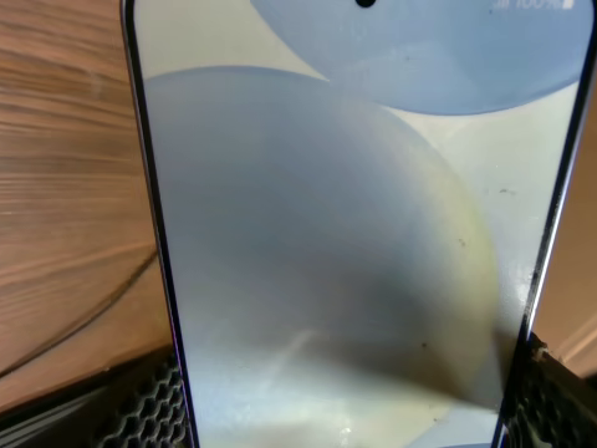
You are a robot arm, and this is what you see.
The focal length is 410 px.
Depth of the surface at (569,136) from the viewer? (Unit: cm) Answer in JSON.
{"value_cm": 6.5}

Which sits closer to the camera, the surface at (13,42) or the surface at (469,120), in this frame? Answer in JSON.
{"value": "surface at (469,120)"}

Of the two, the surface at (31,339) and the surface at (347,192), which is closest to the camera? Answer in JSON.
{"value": "surface at (347,192)"}

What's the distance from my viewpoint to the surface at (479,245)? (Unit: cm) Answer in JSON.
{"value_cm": 7.5}

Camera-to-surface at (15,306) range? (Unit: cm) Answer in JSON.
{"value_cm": 33.8}

